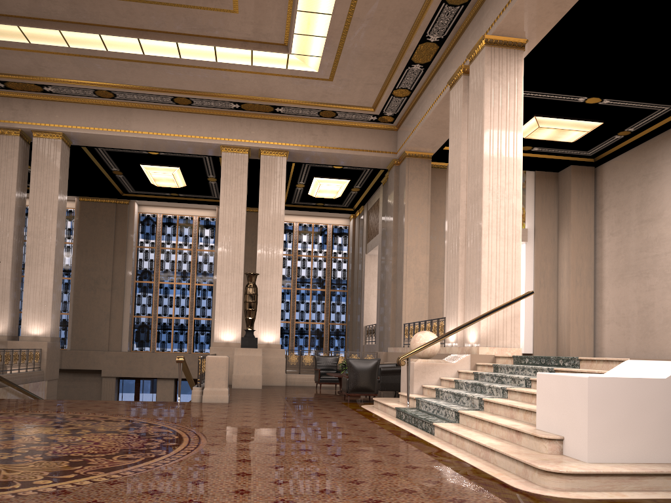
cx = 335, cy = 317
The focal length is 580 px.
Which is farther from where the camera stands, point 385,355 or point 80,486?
point 385,355

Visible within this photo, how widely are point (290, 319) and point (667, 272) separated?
13.5 metres

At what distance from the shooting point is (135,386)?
70.1ft

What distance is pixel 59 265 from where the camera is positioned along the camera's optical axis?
49.7 ft

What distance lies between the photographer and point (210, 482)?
4074mm

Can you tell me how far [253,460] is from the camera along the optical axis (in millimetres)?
4908

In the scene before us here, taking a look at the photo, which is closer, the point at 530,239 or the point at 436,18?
the point at 436,18

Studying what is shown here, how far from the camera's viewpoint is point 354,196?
67.7 ft

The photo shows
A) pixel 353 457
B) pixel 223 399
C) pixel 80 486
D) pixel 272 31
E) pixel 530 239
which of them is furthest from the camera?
pixel 530 239

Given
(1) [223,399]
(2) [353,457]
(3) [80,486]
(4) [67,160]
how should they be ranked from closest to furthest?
1. (3) [80,486]
2. (2) [353,457]
3. (1) [223,399]
4. (4) [67,160]

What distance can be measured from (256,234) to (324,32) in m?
11.3

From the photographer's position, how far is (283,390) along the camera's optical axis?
13.6 metres

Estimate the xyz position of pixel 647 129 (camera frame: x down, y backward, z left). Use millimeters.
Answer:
(-4535, -13890, -7496)

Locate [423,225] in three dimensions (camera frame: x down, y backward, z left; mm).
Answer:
(-2462, -15425, -2355)

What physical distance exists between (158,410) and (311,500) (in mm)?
5435

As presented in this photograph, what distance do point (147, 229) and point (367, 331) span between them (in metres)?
9.41

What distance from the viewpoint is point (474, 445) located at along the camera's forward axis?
5.54 meters

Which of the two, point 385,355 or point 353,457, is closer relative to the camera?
point 353,457

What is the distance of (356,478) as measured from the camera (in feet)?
14.3

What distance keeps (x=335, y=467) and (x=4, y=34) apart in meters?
12.3

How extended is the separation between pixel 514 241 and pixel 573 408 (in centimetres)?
548

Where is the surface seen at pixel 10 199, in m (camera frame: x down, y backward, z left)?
(-3.00, -14.64, 8.23)

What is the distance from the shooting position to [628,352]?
14.6 m
